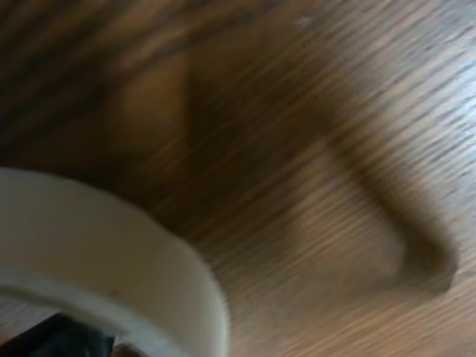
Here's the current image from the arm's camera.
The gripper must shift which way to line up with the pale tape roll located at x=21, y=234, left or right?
Left, I think.

